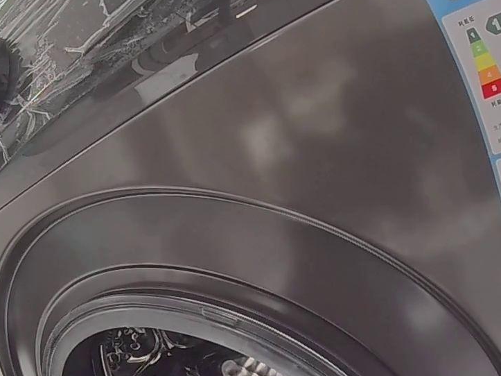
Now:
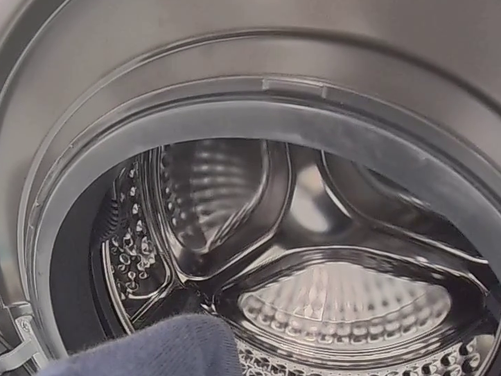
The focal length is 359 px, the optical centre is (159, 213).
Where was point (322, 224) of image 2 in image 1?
hidden
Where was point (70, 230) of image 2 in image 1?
[77, 352]
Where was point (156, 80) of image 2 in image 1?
[135, 285]
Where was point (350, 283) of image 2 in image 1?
hidden
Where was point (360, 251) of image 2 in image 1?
hidden
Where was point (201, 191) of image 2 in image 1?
hidden
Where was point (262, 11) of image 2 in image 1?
[202, 263]
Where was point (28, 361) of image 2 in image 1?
out of view
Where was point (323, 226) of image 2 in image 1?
hidden
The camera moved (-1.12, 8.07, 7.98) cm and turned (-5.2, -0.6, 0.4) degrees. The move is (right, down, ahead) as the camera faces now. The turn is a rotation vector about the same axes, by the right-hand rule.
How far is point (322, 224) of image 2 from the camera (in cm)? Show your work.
In image 1: hidden, so can't triangulate
Estimated depth ~ 41.4 cm
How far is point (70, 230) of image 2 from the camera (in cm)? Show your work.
In image 1: (77, 352)
Lens distortion: too large to triangulate
Estimated depth ~ 22.5 cm
